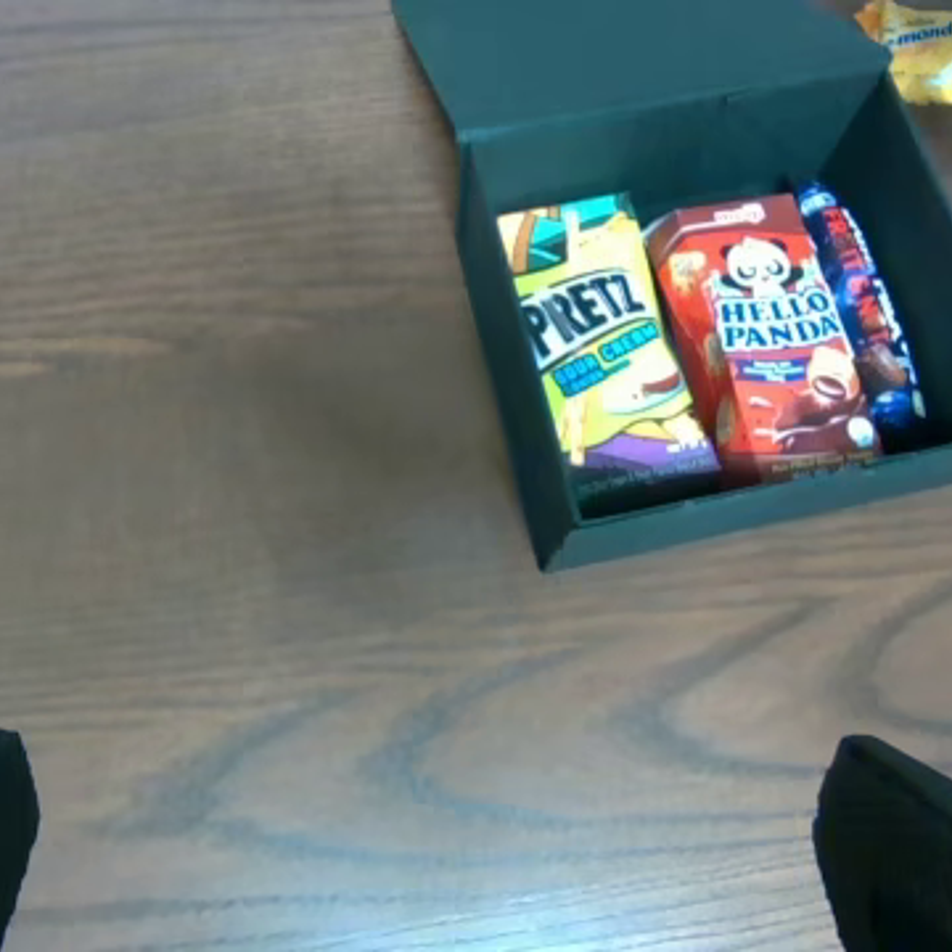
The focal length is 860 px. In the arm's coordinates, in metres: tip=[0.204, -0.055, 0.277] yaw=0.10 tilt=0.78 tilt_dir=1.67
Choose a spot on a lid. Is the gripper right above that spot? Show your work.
Lid: pixel (532, 62)
Where the gripper would land: (417, 769)
Error right in the image ≈ 0.052 m
Error up in the image ≈ 0.320 m
Image right, in the arm's axes = (cos(yaw), sin(yaw)) = (cos(0.10), sin(0.10)) = (0.995, 0.100)
Image up, in the arm's axes = (-sin(yaw), cos(yaw)) = (-0.100, 0.995)
Move = error right · image right + error up · image up = 0.052 · (0.995, 0.100) + 0.320 · (-0.100, 0.995) = (0.020, 0.324) m
New position = tip + move = (0.204, -0.055) + (0.020, 0.324) = (0.224, 0.269) m
Distance to move = √(0.020² + 0.324²) = 0.325 m
Lined up (within 0.02 m)? 0.325 ≥ 0.02, so no
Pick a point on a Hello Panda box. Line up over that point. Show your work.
Hello Panda box: pixel (733, 252)
Where the gripper would land: (417, 769)
Error right in the image ≈ 0.141 m
Error up in the image ≈ 0.222 m
Image right, in the arm's axes = (cos(yaw), sin(yaw)) = (cos(0.10), sin(0.10)) = (0.995, 0.100)
Image up, in the arm's axes = (-sin(yaw), cos(yaw)) = (-0.100, 0.995)
Move = error right · image right + error up · image up = 0.141 · (0.995, 0.100) + 0.222 · (-0.100, 0.995) = (0.118, 0.235) m
New position = tip + move = (0.204, -0.055) + (0.118, 0.235) = (0.322, 0.180) m
Distance to move = √(0.118² + 0.235²) = 0.263 m
Lined up before the move (within 0.02 m)? 0.263 ≥ 0.02, so no
